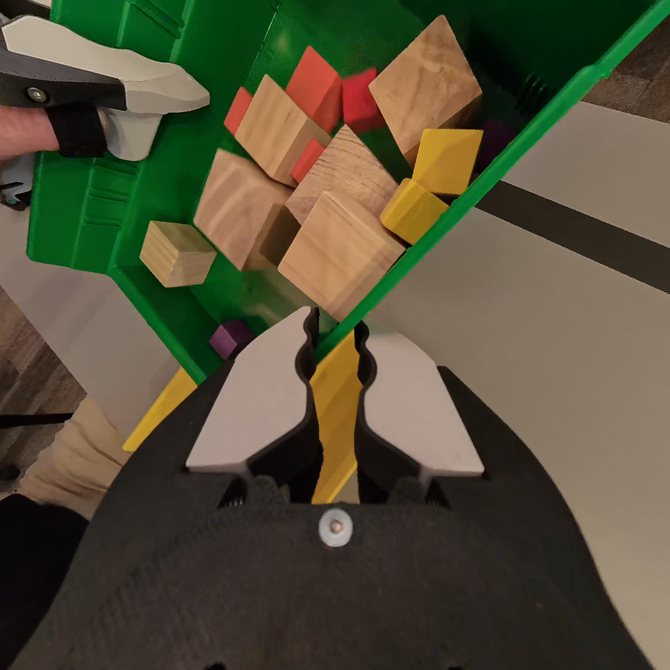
[request] The cubes at (337, 253) further away than the yellow box at (335, 399)? True or false?
[reply] false
[request] What's the camera depth reading for the spot at pixel (232, 531), in mm?
[reply] 49 mm
[request] Report the depth value at the black strip at (580, 224). (Unit: mm)
[reply] 336 mm
[request] the beige trouser leg at (72, 460) further than 290 mm from cam
True or false?
[reply] true
